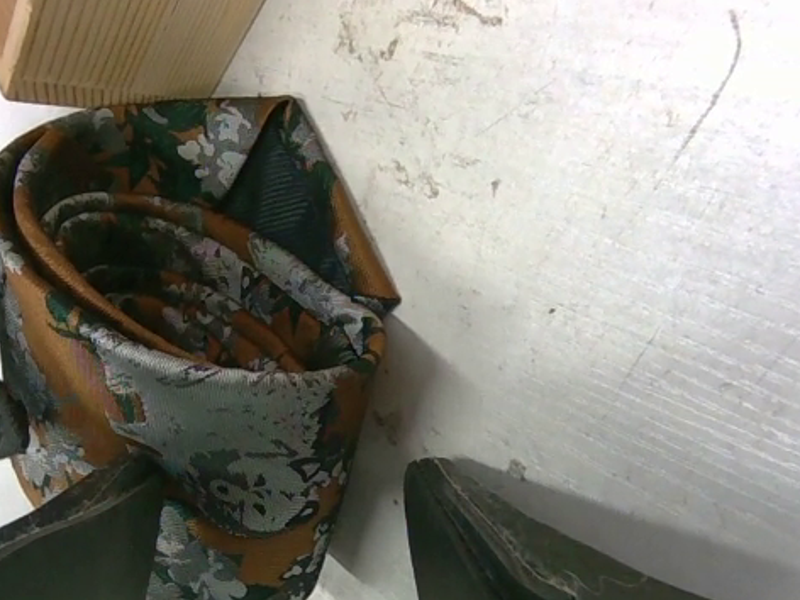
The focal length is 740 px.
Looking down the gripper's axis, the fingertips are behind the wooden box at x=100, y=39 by 0.083 metres.
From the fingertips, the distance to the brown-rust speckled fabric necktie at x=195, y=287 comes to 0.049 metres.
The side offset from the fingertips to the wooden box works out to 0.041 metres left.
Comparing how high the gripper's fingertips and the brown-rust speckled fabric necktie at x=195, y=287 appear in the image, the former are lower.
